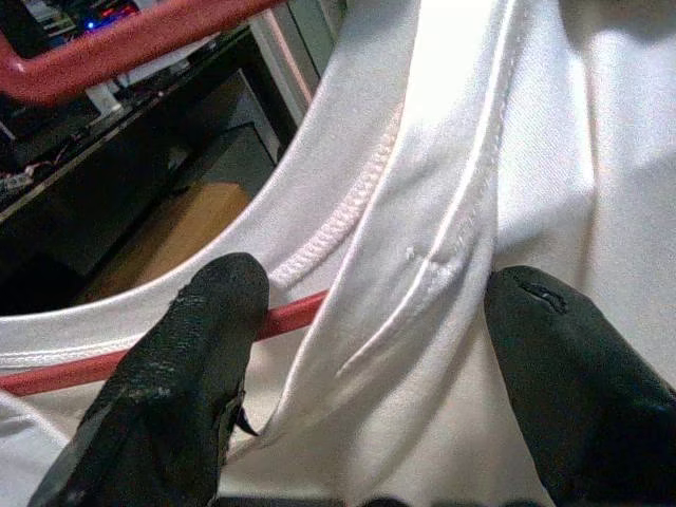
Which has the lower depth value, point (180,326) or point (332,393)?
Answer: point (180,326)
Which has the lower depth value, point (416,319) or point (63,401)?
Answer: point (416,319)
please estimate depth for the white fabric near (507,138)
Answer in centimeters.
Answer: about 9.1 cm
How far is it from the white fabric near (507,138) over to point (416,319)? Answer in centimeters.
Answer: about 4.4 cm
i need the depth for point (454,342)
Answer in centimeters.
Answer: about 10.3 cm
